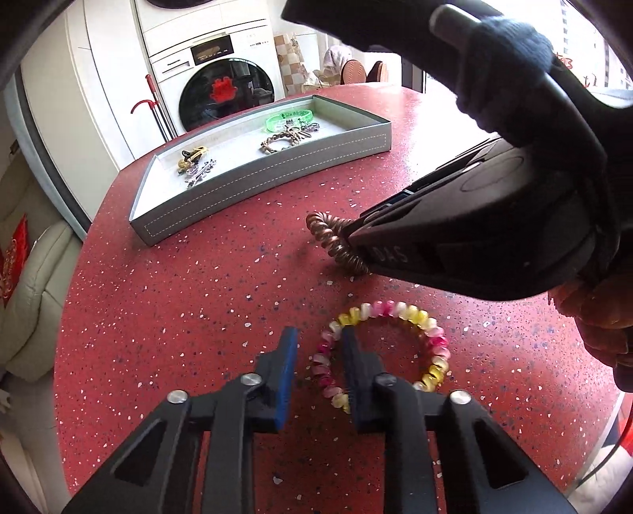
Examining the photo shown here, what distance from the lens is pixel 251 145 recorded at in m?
0.299

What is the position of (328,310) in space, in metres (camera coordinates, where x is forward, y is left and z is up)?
(0.142, -0.006, -0.024)

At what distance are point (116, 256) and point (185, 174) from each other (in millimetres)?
145

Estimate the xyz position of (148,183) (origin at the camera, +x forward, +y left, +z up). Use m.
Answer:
(0.247, 0.224, 0.114)

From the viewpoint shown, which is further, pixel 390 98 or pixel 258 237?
pixel 390 98

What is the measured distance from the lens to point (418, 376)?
0.112 meters

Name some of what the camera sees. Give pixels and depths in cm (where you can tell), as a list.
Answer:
- pink-and-yellow coil bracelet (396, 340)
- washing machine (222, 79): 83.6 cm

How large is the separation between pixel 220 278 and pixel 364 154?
19.4 centimetres

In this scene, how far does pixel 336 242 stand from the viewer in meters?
0.154

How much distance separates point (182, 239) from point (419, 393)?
0.725ft

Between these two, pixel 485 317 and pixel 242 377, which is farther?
pixel 485 317

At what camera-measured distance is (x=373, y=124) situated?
254mm

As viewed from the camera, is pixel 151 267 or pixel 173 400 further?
pixel 151 267

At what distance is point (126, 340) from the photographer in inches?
5.68

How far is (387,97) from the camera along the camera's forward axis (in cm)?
41.7

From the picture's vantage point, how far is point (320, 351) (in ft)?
0.410

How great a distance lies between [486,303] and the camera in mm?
129

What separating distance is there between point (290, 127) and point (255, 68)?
40.17 inches
